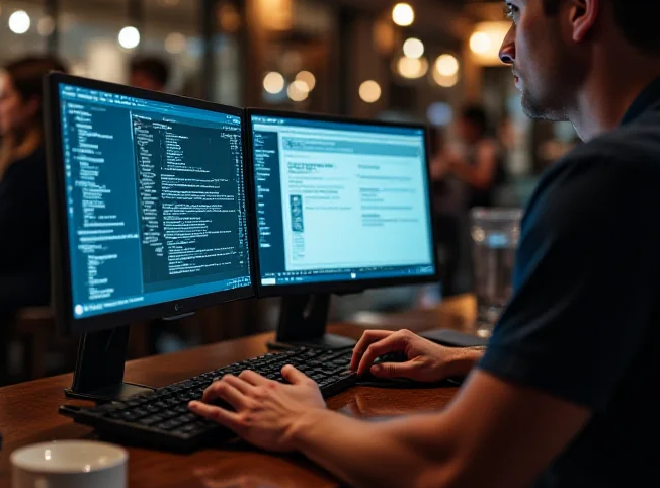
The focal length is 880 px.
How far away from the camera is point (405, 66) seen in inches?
461

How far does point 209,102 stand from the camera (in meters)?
1.47

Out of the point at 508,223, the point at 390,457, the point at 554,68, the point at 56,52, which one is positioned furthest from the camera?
the point at 56,52

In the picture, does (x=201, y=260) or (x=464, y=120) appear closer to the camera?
(x=201, y=260)

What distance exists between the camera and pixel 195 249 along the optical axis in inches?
55.6

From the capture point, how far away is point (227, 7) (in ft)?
25.1

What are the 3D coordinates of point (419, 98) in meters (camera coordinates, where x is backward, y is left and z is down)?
(-11.91, -1.21, -1.97)

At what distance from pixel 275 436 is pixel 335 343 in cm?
78

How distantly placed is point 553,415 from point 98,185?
658 mm

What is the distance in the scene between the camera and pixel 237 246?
1.57m

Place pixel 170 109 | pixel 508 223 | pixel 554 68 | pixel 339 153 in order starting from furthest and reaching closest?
1. pixel 508 223
2. pixel 339 153
3. pixel 170 109
4. pixel 554 68

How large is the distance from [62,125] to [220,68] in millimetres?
6827

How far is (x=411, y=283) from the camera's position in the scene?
194cm

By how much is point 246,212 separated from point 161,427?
0.59 meters

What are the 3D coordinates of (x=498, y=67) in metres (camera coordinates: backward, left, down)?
(-13.09, -2.50, -2.63)

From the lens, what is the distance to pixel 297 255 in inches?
68.0

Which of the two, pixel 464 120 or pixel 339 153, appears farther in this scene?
pixel 464 120

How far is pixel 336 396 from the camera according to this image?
4.58ft

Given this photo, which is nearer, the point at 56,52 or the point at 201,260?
the point at 201,260

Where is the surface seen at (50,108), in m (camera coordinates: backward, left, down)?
(-1.11, 0.36, -0.17)

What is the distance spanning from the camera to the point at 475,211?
274cm

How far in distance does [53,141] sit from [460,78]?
11.8 m

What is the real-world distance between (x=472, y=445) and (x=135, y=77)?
430cm
